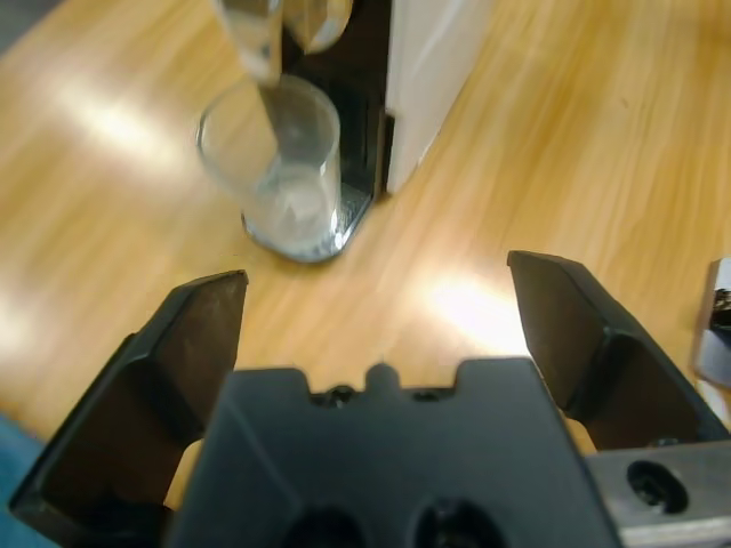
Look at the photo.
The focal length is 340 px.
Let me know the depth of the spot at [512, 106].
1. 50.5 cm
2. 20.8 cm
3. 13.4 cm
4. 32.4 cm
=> 4
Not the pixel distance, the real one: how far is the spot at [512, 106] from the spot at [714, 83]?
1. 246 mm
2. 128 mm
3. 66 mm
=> 1
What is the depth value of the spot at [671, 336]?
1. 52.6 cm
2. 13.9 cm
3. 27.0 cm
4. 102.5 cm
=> 3
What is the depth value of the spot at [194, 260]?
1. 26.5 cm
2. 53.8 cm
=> 1
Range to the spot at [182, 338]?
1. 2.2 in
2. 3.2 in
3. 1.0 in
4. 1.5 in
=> 2
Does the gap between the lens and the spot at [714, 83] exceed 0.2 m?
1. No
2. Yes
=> 2
